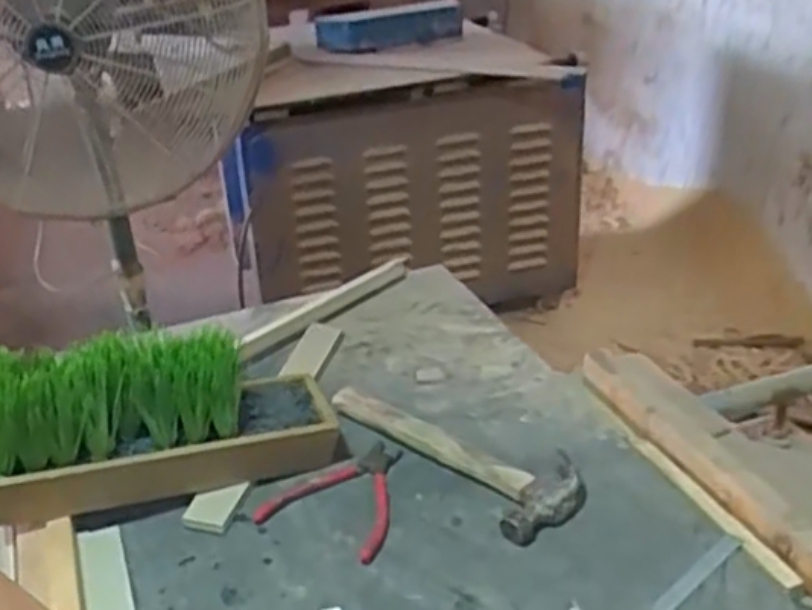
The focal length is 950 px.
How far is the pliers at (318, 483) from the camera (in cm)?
85.5
